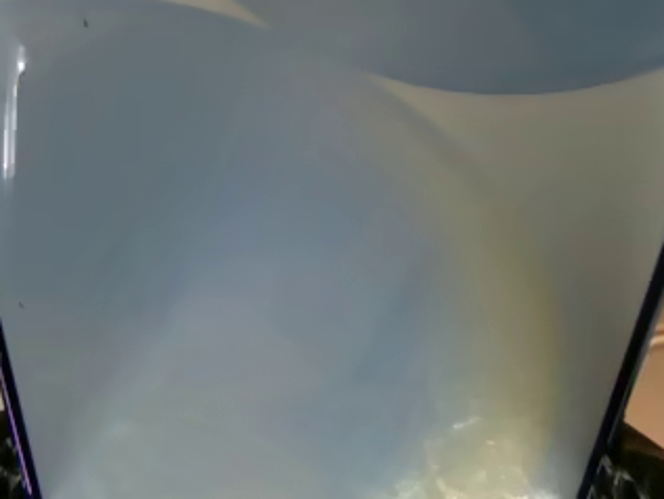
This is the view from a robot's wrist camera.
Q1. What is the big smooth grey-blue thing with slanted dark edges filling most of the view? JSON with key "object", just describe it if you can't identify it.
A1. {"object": "unclear, a smooth glossy pale panel or surface with dark edges"}

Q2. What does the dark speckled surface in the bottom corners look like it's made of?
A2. Polished stone, maybe granite

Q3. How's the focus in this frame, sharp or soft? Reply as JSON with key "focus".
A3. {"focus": "soft"}

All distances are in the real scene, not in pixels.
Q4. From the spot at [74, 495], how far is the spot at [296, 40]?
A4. ~0.065 meters

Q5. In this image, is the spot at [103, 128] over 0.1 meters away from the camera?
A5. no

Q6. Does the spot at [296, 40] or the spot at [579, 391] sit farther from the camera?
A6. the spot at [579, 391]

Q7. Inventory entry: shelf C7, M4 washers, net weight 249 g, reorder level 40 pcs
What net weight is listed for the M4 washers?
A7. 249 g

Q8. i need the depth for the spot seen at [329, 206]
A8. ~0.067 meters

